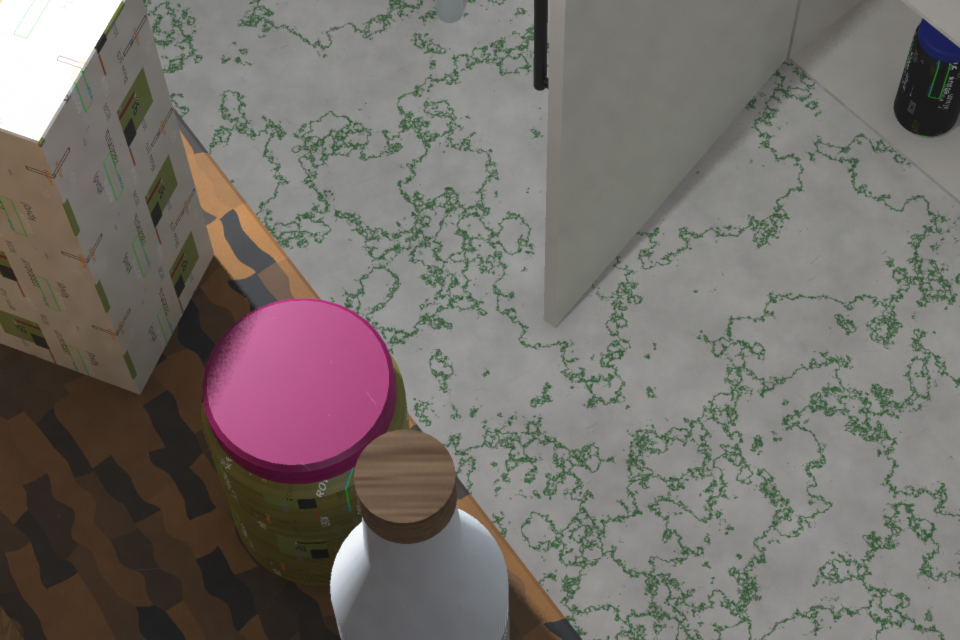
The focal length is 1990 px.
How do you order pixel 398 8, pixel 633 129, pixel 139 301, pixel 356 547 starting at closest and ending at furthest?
pixel 356 547 < pixel 139 301 < pixel 633 129 < pixel 398 8

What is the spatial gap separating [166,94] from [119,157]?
0.038m

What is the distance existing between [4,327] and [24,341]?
11 mm

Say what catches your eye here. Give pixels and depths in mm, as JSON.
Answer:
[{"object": "bottle", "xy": [416, 552], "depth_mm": 604}]

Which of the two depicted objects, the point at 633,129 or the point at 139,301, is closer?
the point at 139,301

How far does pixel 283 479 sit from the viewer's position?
0.720 meters

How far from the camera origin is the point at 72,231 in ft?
2.406

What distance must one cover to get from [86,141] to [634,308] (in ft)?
4.141

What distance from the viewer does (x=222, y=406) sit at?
72.4cm

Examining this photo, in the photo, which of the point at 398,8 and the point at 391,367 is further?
the point at 398,8

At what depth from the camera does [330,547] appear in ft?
2.538

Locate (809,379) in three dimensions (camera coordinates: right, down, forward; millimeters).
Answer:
(315, 57, 1904)

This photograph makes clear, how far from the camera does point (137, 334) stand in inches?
32.67

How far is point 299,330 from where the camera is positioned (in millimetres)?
737

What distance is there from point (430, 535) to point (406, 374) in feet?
4.332

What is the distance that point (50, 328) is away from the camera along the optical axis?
0.830m

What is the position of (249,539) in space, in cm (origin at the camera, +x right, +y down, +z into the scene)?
(-9.2, 8.8, 79.5)

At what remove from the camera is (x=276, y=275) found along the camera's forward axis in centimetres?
88.4
